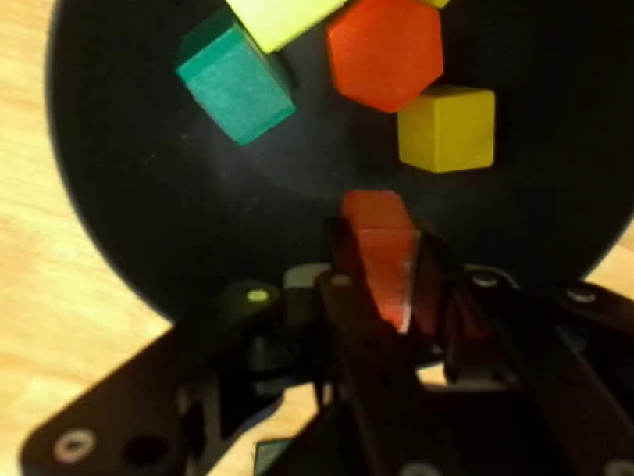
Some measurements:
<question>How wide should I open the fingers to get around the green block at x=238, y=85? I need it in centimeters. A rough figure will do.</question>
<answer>That'd be about 3 cm.</answer>
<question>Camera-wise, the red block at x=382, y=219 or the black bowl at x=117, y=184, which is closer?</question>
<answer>The red block is the nearer one.</answer>
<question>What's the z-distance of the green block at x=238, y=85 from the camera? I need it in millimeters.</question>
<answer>Somewhere near 180 mm.</answer>
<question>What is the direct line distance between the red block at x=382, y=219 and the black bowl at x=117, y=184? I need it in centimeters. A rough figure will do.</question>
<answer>Straight line: 9 cm.</answer>
